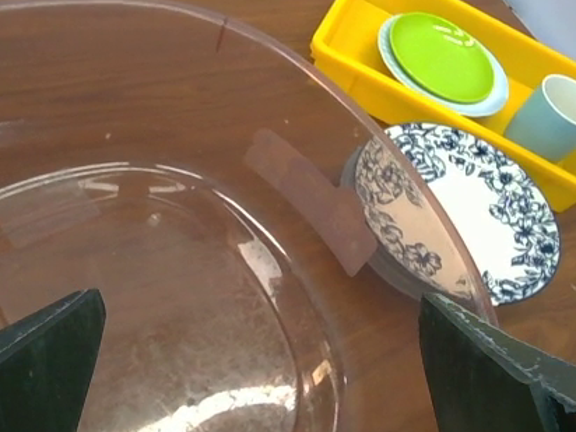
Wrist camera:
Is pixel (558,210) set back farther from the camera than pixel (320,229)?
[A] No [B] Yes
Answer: B
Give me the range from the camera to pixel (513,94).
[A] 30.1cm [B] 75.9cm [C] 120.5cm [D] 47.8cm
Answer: B
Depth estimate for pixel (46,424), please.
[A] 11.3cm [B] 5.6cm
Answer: A
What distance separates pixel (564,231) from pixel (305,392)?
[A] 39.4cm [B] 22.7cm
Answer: A
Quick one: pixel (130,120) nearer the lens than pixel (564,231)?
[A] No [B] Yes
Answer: B
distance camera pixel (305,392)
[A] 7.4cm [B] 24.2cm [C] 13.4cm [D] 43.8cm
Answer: D
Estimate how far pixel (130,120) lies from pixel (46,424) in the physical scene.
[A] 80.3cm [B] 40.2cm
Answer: B
